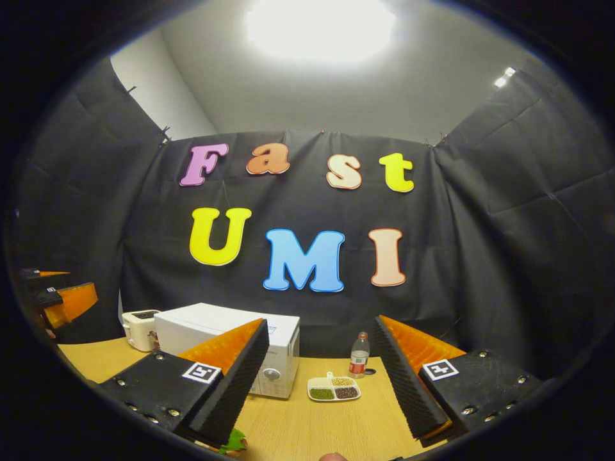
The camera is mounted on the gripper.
Compute the depth of the spot at 277,107 in camera coordinates. Answer: Approximately 1.922 m
Compute the depth of the bottle at 359,355 in camera coordinates. Answer: Approximately 0.531 m
Compute the depth of the spot at 278,374 in camera coordinates. Answer: Approximately 0.381 m
Compute the depth of the spot at 391,232 in camera coordinates. Answer: Approximately 0.891 m
Compute the depth of the spot at 316,235 in camera coordinates. Answer: Approximately 0.893 m
Compute the depth of the spot at 217,135 in camera coordinates. Answer: Approximately 1.075 m
In this picture, how far from the camera is the spot at 457,172? Answer: Approximately 0.777 m
